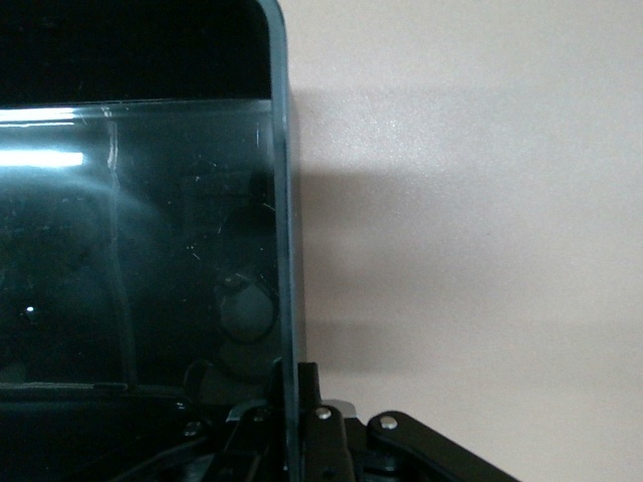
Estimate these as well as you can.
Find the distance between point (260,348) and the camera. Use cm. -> 22.4 centimetres
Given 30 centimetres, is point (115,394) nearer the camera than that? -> yes
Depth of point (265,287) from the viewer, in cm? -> 21.9 centimetres
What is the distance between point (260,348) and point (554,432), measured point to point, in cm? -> 17.5 centimetres
